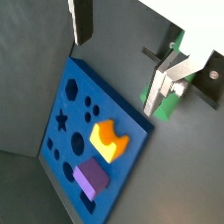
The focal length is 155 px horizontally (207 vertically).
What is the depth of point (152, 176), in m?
0.318
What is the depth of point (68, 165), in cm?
41.8
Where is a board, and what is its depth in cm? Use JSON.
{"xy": [79, 119], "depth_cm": 36.0}
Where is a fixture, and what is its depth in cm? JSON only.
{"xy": [209, 82], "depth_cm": 25.3}
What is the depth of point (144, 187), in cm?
32.8
